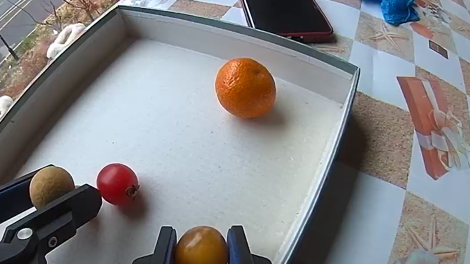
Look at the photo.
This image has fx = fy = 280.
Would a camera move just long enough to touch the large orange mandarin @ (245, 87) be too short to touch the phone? yes
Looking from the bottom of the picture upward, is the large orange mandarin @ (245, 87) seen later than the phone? no
